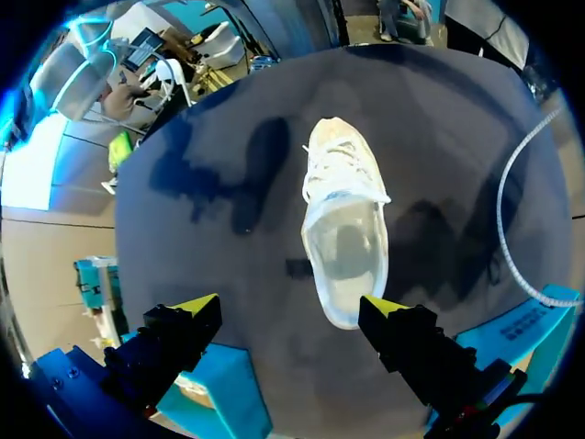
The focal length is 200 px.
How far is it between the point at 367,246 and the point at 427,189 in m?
0.160

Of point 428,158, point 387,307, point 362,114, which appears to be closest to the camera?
point 387,307

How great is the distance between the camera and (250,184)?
35.2 cm

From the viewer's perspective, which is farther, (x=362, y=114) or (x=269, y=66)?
(x=269, y=66)

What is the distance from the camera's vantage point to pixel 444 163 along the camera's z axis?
24.4 centimetres

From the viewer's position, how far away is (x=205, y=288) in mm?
371

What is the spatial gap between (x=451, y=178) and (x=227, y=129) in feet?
1.492

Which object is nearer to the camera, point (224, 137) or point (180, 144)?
point (224, 137)

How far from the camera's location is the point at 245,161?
14.20 inches

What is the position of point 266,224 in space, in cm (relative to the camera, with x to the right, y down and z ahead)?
(-4.4, 0.9, 33.4)

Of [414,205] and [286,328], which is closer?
[414,205]

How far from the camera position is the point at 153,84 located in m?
1.154

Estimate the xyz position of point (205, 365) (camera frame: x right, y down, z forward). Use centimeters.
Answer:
(-16.2, 26.9, 25.8)

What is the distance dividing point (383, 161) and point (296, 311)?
28.9 cm

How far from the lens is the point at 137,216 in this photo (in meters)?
0.494

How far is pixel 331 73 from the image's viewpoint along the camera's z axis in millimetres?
320

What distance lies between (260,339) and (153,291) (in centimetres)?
37.1

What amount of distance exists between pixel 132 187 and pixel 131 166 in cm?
10.7

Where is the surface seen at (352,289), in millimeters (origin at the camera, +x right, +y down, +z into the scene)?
(69, 81, 208)

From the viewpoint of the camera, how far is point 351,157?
8.55 inches

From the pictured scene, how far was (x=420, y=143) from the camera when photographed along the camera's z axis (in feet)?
0.852

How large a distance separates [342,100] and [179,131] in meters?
0.442

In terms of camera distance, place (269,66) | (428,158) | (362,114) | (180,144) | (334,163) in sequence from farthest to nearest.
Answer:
1. (180,144)
2. (269,66)
3. (362,114)
4. (428,158)
5. (334,163)
